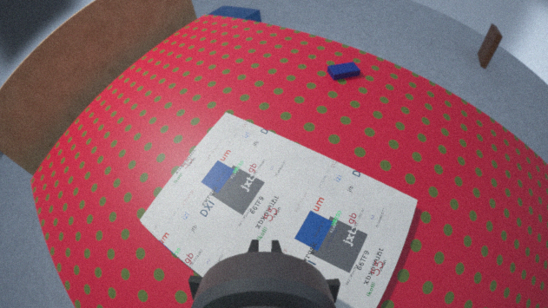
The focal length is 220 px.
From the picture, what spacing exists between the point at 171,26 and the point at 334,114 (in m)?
0.507

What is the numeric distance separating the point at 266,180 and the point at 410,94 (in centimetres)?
25.5

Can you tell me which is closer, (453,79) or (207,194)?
(207,194)

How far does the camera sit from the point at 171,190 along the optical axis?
0.220 metres

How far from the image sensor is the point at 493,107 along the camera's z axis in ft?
4.644

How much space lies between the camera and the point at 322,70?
0.322 m

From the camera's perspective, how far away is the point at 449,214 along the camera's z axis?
19.0 centimetres

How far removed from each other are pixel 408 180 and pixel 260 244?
17.4 cm

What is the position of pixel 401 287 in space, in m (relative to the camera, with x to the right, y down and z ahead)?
(0.122, 0.128, 0.161)

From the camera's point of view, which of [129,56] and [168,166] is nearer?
[168,166]

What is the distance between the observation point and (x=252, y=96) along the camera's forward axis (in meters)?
0.302

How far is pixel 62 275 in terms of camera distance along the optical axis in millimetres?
174

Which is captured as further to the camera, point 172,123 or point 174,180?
point 172,123

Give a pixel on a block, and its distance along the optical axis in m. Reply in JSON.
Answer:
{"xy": [343, 70], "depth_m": 0.302}

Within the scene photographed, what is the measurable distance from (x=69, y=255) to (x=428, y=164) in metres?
0.489

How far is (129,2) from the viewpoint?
1.146ft

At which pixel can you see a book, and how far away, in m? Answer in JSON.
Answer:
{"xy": [284, 206], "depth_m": 0.203}

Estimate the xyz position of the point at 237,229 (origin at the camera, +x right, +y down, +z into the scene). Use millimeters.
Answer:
(-34, 70, 195)

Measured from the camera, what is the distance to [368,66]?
0.323 m
